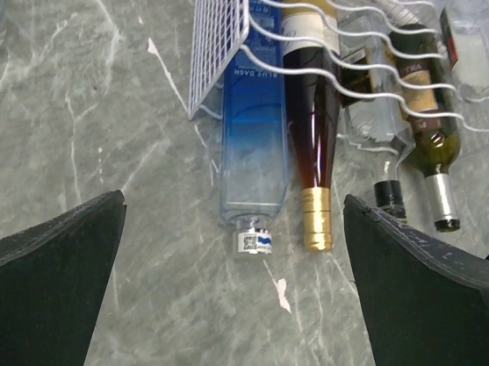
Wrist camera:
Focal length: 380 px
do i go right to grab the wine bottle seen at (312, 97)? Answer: yes
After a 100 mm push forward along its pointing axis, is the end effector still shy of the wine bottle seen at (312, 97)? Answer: yes
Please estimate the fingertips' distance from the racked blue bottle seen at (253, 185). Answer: roughly 176 mm
